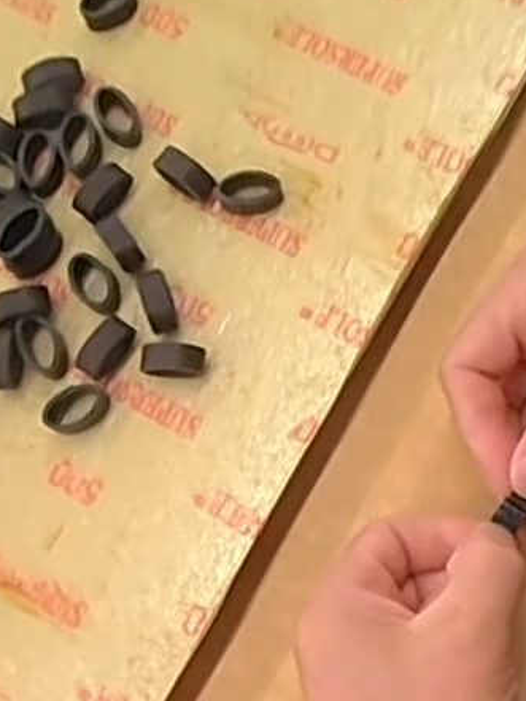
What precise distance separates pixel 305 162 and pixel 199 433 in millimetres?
106

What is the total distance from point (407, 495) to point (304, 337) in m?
0.065

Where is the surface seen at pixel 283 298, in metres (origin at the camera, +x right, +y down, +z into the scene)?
(0.007, -0.018, 0.342)

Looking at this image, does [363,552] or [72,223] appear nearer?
[363,552]

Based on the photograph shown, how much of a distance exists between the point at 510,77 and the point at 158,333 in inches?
6.26

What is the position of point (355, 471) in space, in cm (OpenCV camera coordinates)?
(3.3, 4.3, 34.0)

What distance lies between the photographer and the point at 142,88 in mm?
372

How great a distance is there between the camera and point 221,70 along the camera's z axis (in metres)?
0.373

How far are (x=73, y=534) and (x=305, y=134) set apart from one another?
0.164 meters

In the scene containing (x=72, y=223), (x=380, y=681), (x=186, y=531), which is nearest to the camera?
(x=380, y=681)

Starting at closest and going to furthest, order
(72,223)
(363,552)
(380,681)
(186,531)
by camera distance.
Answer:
1. (380,681)
2. (363,552)
3. (186,531)
4. (72,223)

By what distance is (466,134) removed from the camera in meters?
0.352

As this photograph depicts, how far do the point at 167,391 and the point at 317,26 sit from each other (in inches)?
5.90

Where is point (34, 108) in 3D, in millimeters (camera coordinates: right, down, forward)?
(-81, -86, 363)

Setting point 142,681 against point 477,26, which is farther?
point 477,26

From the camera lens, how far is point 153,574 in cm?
32.1

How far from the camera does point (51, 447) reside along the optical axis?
0.338 meters

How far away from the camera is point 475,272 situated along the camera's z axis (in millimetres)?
357

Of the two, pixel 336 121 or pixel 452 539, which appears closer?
pixel 452 539

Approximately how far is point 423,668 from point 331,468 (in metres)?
0.103

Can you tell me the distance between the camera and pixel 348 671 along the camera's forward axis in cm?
25.9

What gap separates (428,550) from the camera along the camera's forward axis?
30.2cm

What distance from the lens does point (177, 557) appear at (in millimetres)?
321
